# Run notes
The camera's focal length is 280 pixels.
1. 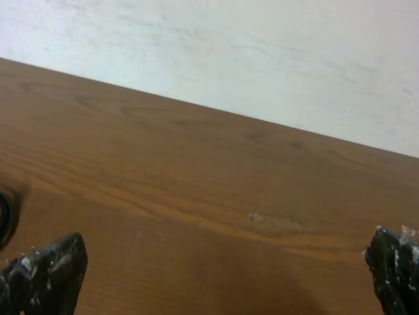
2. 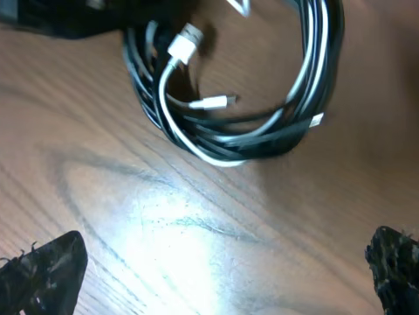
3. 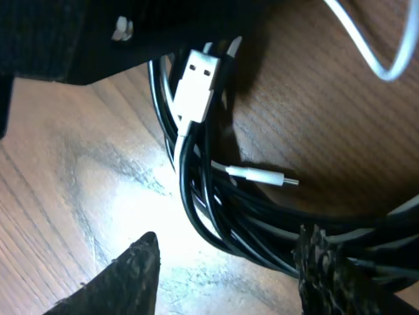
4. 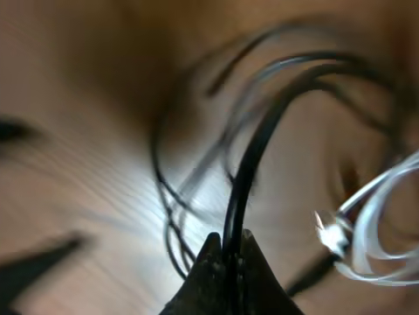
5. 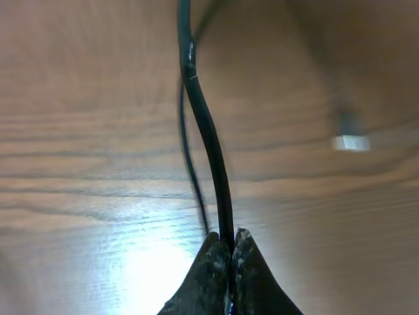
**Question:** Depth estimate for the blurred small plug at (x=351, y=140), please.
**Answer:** Around 230 mm.

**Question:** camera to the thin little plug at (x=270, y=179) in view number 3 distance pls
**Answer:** Depth: 132 mm.

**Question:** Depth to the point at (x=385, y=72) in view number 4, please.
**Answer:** Looks like 197 mm.

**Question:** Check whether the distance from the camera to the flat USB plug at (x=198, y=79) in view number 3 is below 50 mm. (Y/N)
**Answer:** N.

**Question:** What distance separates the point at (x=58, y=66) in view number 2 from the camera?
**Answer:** I'd estimate 244 mm.

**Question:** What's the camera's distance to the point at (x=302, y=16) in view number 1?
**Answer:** The camera is 502 mm from the point at (x=302, y=16) in view number 1.

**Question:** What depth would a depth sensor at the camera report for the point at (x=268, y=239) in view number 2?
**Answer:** Around 202 mm.

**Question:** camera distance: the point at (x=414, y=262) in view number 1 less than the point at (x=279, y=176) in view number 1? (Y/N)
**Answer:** Y.

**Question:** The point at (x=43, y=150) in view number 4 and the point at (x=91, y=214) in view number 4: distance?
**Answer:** It's about 81 mm.

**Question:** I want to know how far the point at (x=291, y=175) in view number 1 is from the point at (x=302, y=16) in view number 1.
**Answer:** 292 mm

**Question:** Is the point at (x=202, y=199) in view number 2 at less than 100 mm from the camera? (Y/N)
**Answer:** N.

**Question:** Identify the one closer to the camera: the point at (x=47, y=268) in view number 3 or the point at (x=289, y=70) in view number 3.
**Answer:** Pretty sure it's the point at (x=289, y=70) in view number 3.

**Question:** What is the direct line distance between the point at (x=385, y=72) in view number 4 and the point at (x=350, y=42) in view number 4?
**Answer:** 33 mm or so.

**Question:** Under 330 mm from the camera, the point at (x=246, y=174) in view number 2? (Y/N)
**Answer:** Y.

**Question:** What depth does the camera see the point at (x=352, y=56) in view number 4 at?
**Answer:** Estimated at 200 mm.

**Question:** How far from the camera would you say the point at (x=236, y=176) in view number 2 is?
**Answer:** I'd say 208 mm.

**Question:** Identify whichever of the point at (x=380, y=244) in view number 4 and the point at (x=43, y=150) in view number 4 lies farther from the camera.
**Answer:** The point at (x=43, y=150) in view number 4, I'd say.

